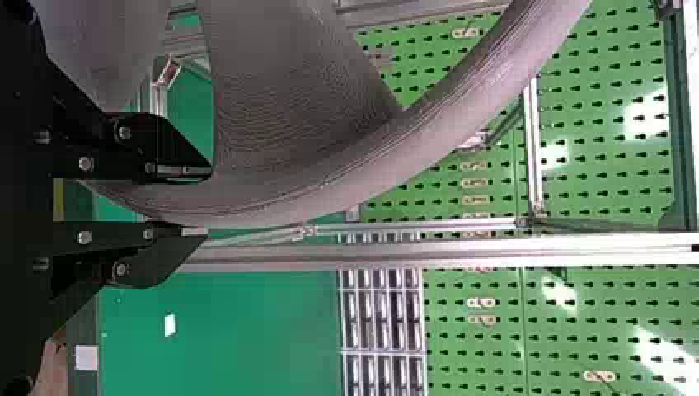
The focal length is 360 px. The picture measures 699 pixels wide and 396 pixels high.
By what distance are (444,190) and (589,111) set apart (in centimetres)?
45.2

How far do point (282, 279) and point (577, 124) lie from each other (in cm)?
91.4

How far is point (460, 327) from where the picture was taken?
1050mm

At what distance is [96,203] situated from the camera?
277 mm

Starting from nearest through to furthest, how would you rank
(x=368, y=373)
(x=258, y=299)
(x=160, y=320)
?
(x=160, y=320), (x=258, y=299), (x=368, y=373)

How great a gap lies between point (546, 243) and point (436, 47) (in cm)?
98.2

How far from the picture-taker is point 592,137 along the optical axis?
0.98m

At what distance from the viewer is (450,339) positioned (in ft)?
3.46

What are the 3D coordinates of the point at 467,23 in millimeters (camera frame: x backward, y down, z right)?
(-1059, -531, 348)

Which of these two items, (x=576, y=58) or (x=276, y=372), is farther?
(x=576, y=58)

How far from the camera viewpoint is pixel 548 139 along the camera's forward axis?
100.7 centimetres

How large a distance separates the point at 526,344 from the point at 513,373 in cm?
9.5

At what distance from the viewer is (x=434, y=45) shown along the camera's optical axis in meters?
1.08

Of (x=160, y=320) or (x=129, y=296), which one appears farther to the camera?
(x=160, y=320)

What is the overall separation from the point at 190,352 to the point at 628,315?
3.623 ft

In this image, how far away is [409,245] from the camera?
0.26 meters

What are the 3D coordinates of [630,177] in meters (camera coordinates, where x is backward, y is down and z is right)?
(-0.958, -0.065, 0.760)

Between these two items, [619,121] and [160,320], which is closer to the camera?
[160,320]

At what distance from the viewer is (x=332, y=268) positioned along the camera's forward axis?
0.27 m

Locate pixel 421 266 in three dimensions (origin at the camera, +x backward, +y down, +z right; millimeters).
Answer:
(-257, 47, 50)

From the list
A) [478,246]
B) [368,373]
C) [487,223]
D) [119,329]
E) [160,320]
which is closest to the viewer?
[478,246]

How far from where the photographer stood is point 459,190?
1056mm

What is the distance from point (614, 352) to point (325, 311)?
0.80 m
